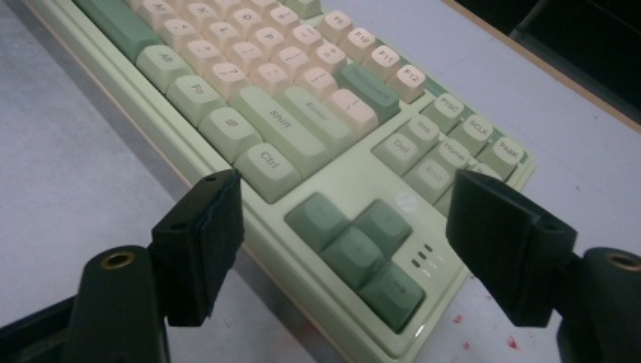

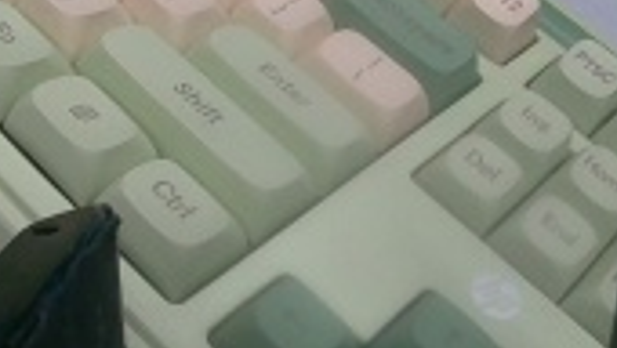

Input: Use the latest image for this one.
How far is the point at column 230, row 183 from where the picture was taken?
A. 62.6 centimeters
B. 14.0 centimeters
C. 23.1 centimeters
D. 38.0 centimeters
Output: B
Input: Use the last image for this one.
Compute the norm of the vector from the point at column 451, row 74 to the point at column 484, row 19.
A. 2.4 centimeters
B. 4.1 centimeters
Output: A
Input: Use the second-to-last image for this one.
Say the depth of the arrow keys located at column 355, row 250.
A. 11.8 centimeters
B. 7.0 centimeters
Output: A
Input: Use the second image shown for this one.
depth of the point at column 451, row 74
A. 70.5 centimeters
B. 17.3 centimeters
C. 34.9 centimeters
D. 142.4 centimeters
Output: B
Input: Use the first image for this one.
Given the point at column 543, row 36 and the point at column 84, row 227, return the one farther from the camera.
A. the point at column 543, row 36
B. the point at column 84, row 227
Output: A
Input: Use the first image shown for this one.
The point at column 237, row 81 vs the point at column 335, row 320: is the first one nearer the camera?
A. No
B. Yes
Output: A
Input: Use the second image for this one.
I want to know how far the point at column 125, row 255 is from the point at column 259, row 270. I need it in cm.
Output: 2.3 centimeters.
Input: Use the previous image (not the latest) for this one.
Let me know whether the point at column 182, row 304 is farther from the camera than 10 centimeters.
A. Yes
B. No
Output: B
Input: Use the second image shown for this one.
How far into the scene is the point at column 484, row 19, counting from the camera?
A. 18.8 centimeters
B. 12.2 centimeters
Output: A
